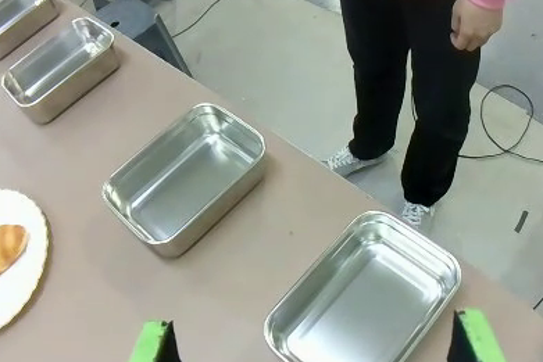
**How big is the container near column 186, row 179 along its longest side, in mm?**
Roughly 189 millimetres at its longest.

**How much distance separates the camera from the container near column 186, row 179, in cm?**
The camera is 62.8 centimetres from the container near column 186, row 179.

